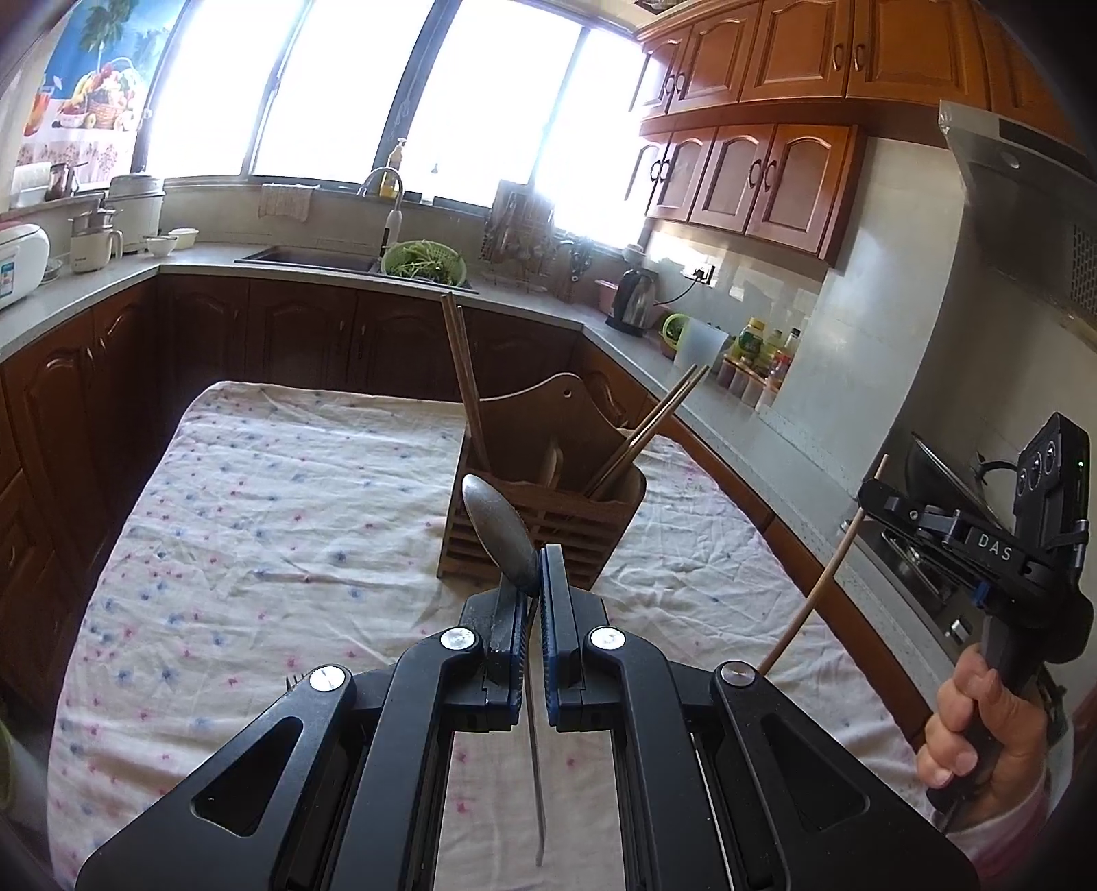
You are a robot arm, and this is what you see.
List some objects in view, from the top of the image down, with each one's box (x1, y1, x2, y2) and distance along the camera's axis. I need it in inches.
- dish soap bottle: [379, 138, 407, 200]; 53.8 in
- green vegetable basket: [382, 240, 468, 287]; 53.0 in
- electric kettle: [606, 267, 656, 337]; 54.2 in
- seasoning bottle: [728, 317, 765, 365]; 48.1 in
- seasoning bottle: [769, 328, 801, 388]; 42.1 in
- seasoning bottle: [754, 329, 784, 377]; 46.9 in
- wooden utensil holder: [437, 430, 646, 590]; 13.2 in

